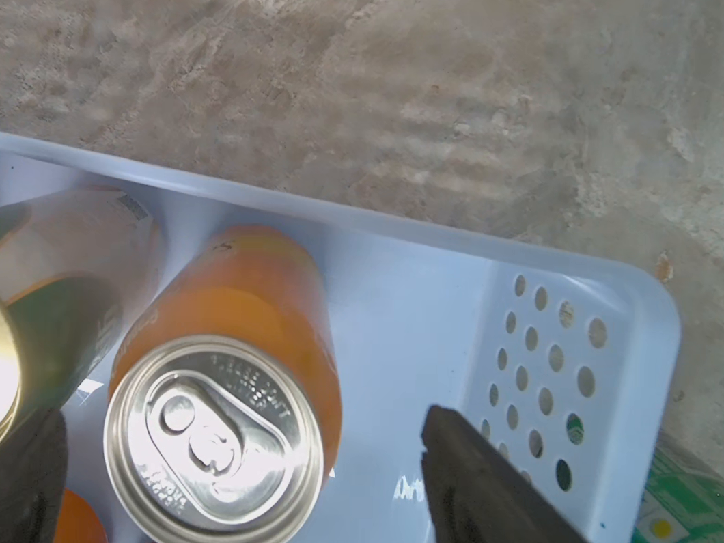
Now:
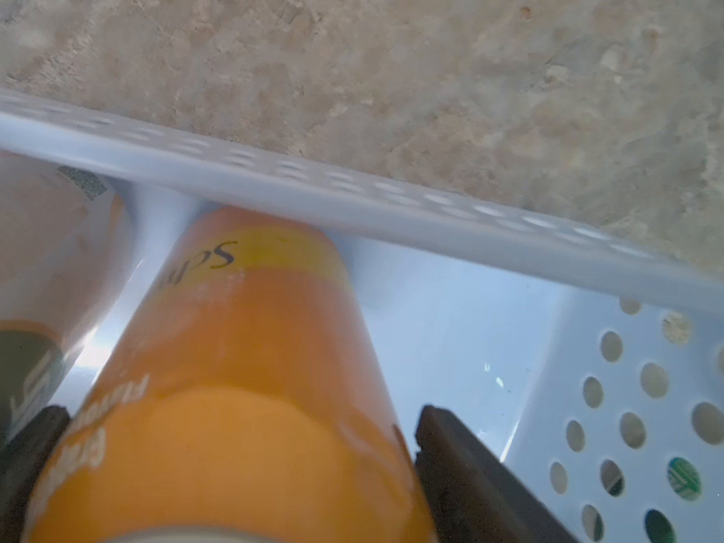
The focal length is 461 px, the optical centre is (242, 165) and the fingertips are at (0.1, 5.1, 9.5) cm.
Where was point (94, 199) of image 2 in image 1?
[140, 220]
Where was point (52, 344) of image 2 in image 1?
[118, 300]
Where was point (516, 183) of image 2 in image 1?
[441, 208]
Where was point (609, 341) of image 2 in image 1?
[509, 318]
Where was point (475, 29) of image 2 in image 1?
[401, 101]
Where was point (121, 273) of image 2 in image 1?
[157, 271]
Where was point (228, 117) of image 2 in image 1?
[233, 165]
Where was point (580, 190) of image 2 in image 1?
[489, 212]
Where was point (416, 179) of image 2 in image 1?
[368, 206]
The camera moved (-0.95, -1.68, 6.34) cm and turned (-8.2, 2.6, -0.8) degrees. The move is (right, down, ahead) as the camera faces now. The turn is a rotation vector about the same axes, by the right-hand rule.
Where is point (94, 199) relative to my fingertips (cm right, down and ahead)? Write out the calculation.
Match in image 1: (140, 220)
Lens distortion: small
With the camera's turn undone = (140, 220) rotated by (8.2, -2.6, 0.8) degrees = (118, 152)
Shift in y = 152 - 199 = -47 px
Pixels from centre = 152 - 165 = -13 px
Depth = (focal length · move down - pixels from centre · move ahead) / shift = (461 · (-1.68) - (-13) · 6.34) / (-47) = (-774.48 - (-82.42)) / (-47) = -692.06 / (-47) = 14.7 cm
Right of the camera = (x - centre x) · depth / focal length = (94 - 242) · 14.7 / 461 = -4.7 cm
Down from the camera = (y - centre y) · depth / focal length = (199 - 165) · 14.7 / 461 = 1.1 cm
Offset = (right, down, depth) - fingertips = (-4.7, 1.1, 14.7) - (0.1, 5.1, 9.5) = (-4.8, -4.0, 5.2) cm
Between the fingers? no
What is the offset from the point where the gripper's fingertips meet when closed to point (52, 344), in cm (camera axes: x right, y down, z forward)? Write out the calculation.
Match in image 1: (118, 300)
Lens distortion: small
With the camera's turn undone = (118, 300) rotated by (8.2, -2.6, 0.8) degrees = (98, 230)
Shift in y = 230 - 344 = -114 px
Pixels from centre = 230 - 165 = 65 px
Depth = (focal length · move down - pixels from centre · move ahead) / shift = (461 · (-1.68) - 65 · 6.34) / (-114) = (-774.48 - 412.1) / (-114) = -1186.58 / (-114) = 10.4 cm
Right of the camera ≈ -4.3 cm
Down from the camera ≈ 3.8 cm
Offset = (right, down, depth) - fingertips = (-4.3, 3.8, 10.4) - (0.1, 5.1, 9.5) = (-4.4, -1.3, 0.9) cm
Between the fingers? maybe
